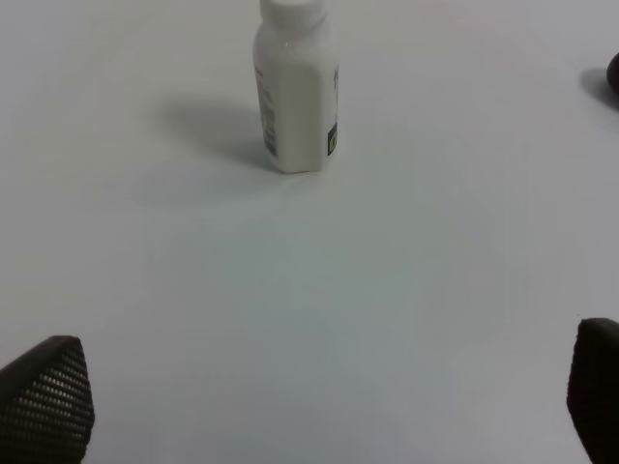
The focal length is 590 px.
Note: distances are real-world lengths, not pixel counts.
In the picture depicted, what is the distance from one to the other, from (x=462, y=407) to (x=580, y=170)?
215 millimetres

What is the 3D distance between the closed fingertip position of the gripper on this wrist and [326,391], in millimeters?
258

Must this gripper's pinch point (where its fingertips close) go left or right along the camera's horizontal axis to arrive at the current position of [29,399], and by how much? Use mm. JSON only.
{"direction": "left", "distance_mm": 50}

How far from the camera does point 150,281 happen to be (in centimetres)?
41.1

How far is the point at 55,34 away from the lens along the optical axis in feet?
1.806

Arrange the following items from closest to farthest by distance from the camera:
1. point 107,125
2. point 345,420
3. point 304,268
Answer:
1. point 345,420
2. point 304,268
3. point 107,125

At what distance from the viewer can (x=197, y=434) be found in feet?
1.164

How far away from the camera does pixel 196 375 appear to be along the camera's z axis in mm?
375

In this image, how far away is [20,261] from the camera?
1.382 ft

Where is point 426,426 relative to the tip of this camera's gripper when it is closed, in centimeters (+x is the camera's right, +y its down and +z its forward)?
(6.4, 8.8, 23.5)

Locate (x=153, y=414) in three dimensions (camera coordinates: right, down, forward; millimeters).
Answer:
(-97, 110, 362)

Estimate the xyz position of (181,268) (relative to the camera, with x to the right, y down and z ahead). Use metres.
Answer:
(-0.093, 0.025, 0.417)

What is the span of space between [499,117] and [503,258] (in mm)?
134

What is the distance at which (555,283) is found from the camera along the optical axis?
0.405m

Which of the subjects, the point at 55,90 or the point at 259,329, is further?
the point at 55,90

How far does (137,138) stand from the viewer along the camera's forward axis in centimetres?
48.1

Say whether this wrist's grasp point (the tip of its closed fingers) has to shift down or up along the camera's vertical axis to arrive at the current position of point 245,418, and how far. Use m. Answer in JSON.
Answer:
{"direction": "down", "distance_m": 0.084}

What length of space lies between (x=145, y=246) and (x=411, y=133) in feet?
0.742

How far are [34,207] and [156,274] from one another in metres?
0.114

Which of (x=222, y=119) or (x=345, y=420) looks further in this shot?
(x=222, y=119)

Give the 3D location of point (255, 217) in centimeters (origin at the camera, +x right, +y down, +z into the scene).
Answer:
(-4.2, -1.2, 43.9)

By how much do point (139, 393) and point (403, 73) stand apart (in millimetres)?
336

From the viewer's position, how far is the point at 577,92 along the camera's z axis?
50.1 centimetres

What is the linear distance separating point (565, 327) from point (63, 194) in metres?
0.371

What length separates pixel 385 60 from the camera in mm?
525

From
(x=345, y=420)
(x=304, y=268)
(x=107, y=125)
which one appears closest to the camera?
(x=345, y=420)
